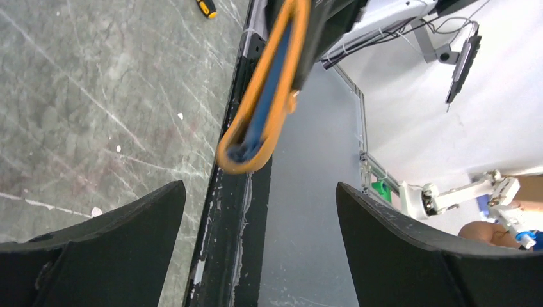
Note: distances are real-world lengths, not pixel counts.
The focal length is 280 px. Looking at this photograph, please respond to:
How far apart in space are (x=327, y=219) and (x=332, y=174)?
0.128m

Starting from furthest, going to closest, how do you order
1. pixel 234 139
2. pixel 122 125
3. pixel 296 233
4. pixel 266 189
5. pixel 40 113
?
1. pixel 296 233
2. pixel 266 189
3. pixel 122 125
4. pixel 40 113
5. pixel 234 139

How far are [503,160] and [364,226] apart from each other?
2.333m

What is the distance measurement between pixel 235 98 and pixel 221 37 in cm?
12.7

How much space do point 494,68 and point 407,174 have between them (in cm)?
115.2

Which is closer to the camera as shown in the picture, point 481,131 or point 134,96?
point 134,96

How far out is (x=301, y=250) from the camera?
534mm

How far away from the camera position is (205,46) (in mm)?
490

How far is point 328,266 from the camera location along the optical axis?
0.589m

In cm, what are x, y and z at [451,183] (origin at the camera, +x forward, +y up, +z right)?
(221.6, -22.6, 146.3)

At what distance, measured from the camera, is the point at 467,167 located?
196.8 centimetres

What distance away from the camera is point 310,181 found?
62.5 centimetres

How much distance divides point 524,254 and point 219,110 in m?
0.461

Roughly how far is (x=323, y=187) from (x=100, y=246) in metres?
0.612

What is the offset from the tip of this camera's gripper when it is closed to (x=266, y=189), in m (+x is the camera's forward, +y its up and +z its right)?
(0.353, -0.045, -0.001)

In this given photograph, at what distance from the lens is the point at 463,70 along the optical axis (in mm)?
605

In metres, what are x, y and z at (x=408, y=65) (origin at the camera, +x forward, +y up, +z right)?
(1.103, 0.361, 0.555)

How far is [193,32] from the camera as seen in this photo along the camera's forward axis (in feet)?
1.573

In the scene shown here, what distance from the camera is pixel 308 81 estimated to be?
0.752 metres

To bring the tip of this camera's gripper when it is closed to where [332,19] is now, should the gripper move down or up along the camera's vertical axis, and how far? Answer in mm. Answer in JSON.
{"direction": "up", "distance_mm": 106}

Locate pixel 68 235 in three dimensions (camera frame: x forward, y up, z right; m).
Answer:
(0.077, -0.023, -0.057)

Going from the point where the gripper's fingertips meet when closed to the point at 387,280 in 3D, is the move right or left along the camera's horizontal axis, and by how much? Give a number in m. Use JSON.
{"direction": "right", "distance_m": 0.042}

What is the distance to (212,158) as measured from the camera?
43.6cm

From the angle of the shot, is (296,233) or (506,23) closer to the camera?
(296,233)

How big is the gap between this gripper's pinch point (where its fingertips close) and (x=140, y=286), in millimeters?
71

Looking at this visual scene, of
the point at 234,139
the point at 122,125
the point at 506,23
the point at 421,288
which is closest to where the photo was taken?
the point at 421,288

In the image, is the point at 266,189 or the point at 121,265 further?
the point at 266,189
